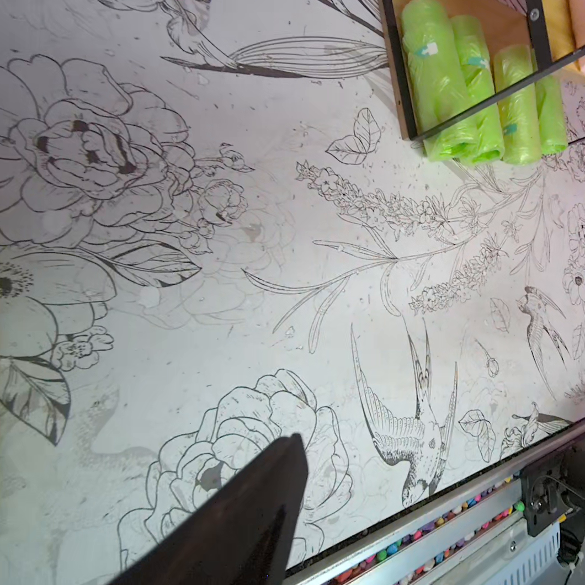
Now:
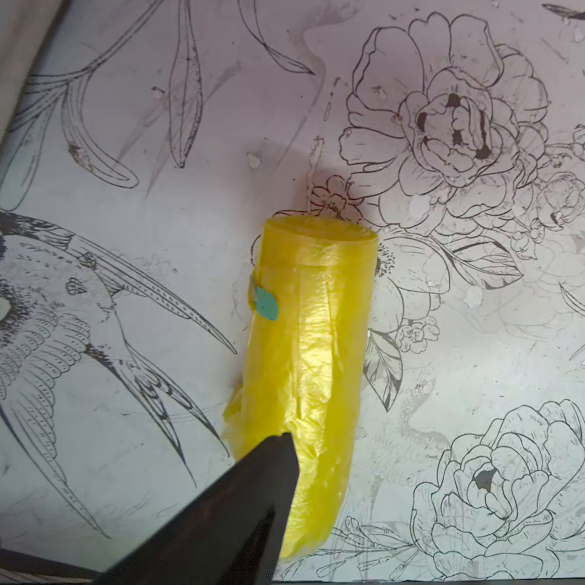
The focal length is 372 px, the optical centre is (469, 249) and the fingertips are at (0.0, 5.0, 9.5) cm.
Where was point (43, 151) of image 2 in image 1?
out of view
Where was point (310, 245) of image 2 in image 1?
out of view
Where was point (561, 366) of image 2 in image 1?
[265, 340]
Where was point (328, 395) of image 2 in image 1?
out of view
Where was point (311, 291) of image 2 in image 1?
out of view
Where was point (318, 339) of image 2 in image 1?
out of view
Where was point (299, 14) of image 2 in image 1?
out of view
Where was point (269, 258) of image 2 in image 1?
out of view
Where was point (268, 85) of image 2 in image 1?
out of view
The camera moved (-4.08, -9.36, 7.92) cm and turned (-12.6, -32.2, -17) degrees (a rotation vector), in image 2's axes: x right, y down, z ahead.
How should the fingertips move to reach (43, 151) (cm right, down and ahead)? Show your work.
In image 1: out of view, so can't triangulate
Depth ~ 15.6 cm
Right of the camera ~ -17.9 cm
Down from the camera ~ -3.9 cm
Offset = (right, down, depth) - fingertips = (-17.9, -3.9, 15.6) - (0.0, 5.0, 9.5) = (-17.9, -8.9, 6.1) cm
Between the fingers? no
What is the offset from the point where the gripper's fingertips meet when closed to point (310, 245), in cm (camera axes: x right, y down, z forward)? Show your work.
In image 1: out of view, so can't triangulate
Depth ~ 14.3 cm
Right of the camera = (x - centre x) * depth / focal length = (310 - 469) * 14.3 / 372 = -6.1 cm
Down from the camera = (y - centre y) * depth / focal length = (245 - 249) * 14.3 / 372 = -0.2 cm
Offset = (right, down, depth) - fingertips = (-6.1, -0.2, 14.3) - (0.0, 5.0, 9.5) = (-6.1, -5.2, 4.8) cm
Between the fingers? no
